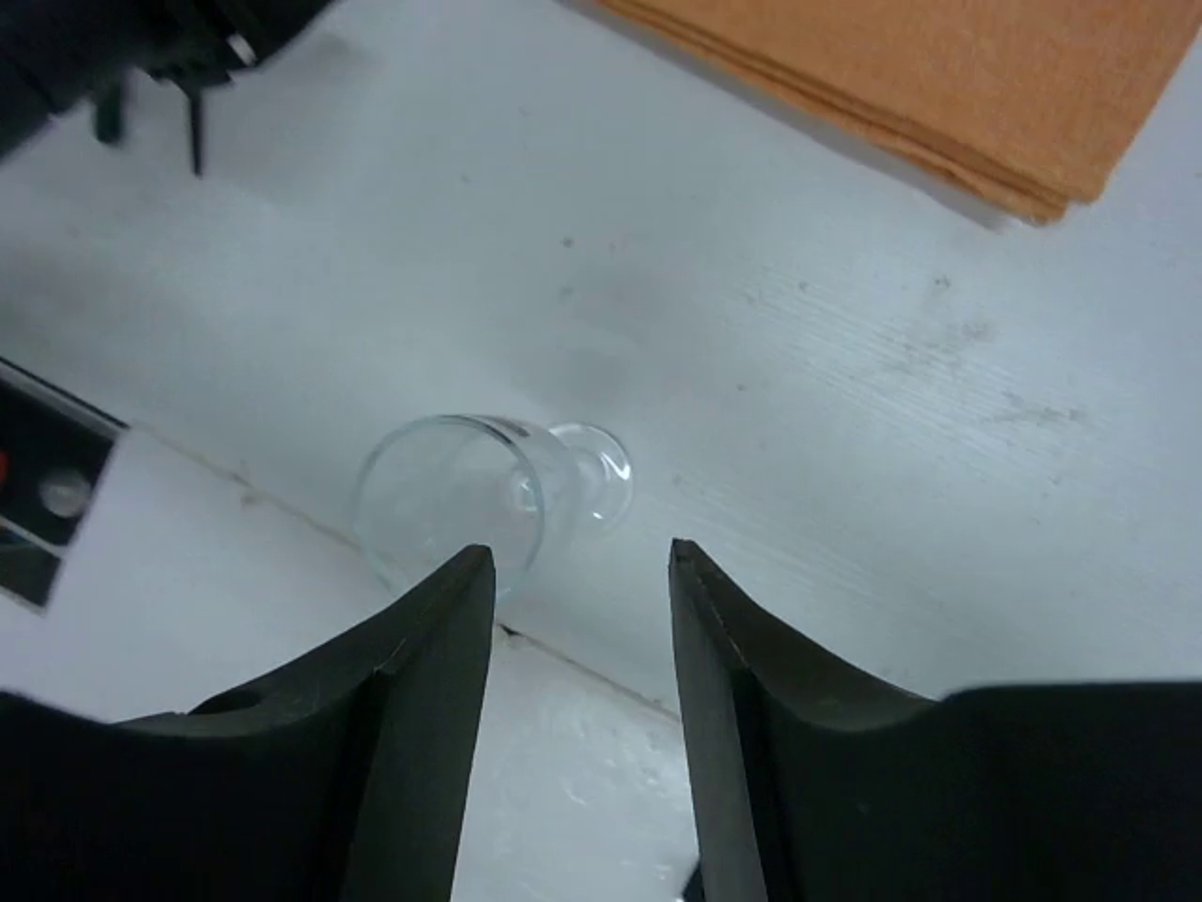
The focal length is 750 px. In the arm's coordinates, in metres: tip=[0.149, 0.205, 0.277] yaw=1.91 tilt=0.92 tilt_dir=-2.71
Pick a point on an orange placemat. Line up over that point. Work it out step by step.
Orange placemat: at (1017, 98)
Spot straight below the gripper: (651, 509)
Error right in the picture ≈ 0.184 m
Error up in the picture ≈ 0.202 m
Picture right, in the arm's axes = (cos(yaw), sin(yaw)) = (cos(1.91), sin(1.91)) = (-0.333, 0.943)
Picture up, in the arm's axes = (-sin(yaw), cos(yaw)) = (-0.943, -0.333)
Move = error right × picture right + error up × picture up = 0.184 × (-0.333, 0.943) + 0.202 × (-0.943, -0.333) = (-0.252, 0.106) m
New position = tip + move = (0.149, 0.205) + (-0.252, 0.106) = (-0.103, 0.311) m
Distance to move = √((-0.252)² + 0.106²) = 0.273 m
Lined up already (within 0.02 m)? 0.273 ≥ 0.02, so no
